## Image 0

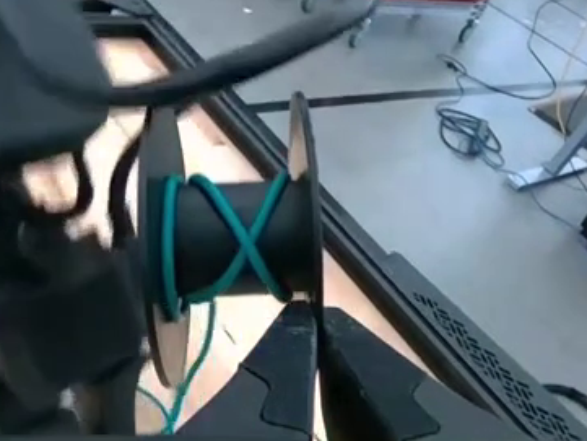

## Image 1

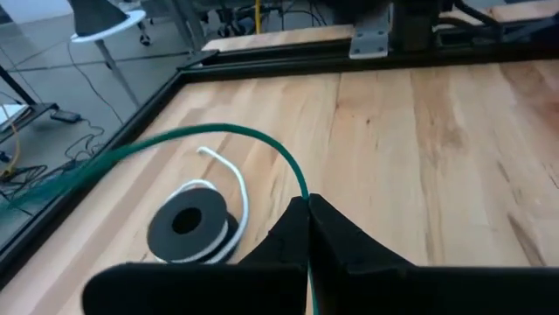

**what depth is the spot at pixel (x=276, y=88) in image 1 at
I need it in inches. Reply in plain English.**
Estimated at 16.2 inches.

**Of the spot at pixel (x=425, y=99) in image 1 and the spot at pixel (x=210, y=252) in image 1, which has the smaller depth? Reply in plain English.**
That would be the spot at pixel (x=210, y=252) in image 1.

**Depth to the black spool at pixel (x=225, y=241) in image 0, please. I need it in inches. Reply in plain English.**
It's about 4.8 inches away.

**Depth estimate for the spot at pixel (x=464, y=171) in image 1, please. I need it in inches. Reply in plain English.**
Depth: 9.6 inches.

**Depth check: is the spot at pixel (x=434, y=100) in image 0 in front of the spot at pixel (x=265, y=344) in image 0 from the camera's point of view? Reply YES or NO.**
NO

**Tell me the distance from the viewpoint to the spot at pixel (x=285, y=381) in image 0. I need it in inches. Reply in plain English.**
Close to 2.7 inches.

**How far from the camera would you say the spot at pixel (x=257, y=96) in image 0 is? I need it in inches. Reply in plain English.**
I'd estimate 87.6 inches.

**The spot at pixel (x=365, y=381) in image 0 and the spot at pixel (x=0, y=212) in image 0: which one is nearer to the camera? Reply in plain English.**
The spot at pixel (x=365, y=381) in image 0 sits closer.

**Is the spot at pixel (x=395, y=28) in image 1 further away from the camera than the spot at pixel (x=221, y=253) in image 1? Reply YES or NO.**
YES

